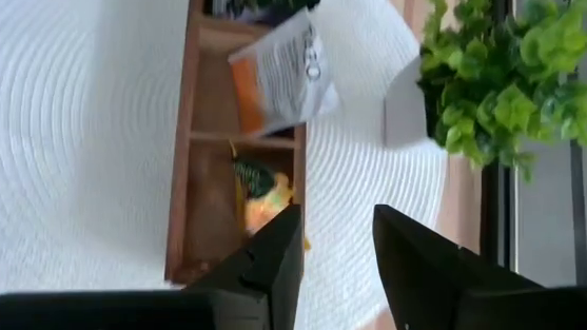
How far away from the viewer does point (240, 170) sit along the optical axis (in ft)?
0.67

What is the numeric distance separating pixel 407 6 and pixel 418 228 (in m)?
0.31

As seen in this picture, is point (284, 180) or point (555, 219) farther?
point (555, 219)

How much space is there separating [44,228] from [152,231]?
0.06 m

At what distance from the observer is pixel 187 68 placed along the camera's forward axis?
0.21 m

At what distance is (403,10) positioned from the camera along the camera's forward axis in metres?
0.33

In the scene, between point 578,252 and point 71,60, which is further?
point 578,252

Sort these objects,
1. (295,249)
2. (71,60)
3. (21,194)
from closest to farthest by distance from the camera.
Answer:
(295,249), (21,194), (71,60)

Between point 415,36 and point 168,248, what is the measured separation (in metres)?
0.28

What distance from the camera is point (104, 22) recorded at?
25.4cm

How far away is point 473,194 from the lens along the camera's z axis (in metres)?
0.31

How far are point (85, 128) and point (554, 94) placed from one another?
28.0cm

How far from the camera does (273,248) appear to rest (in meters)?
0.07

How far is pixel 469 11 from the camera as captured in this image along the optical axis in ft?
0.58

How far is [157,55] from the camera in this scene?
25.9cm

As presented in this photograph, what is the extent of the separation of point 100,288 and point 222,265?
19.9cm

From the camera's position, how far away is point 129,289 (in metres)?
0.23

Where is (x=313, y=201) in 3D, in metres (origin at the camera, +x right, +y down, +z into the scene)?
(0.016, 0.029, 0.269)

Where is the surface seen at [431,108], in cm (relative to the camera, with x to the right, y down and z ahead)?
(9.0, -3.7, 21.7)

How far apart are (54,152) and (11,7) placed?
0.344ft

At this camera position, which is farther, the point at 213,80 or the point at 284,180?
the point at 213,80

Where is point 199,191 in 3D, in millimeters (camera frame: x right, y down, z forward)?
(-56, 16, 209)

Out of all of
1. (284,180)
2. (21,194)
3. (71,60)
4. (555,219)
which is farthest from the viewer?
(555,219)
